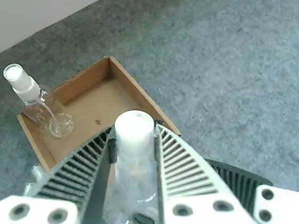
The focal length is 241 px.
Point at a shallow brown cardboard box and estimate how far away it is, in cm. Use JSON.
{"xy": [136, 89], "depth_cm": 32.2}
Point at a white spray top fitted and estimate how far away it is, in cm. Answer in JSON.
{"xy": [37, 100], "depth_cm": 26.2}
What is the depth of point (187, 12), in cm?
42.7
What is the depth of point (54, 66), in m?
0.402
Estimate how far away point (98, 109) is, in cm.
35.4
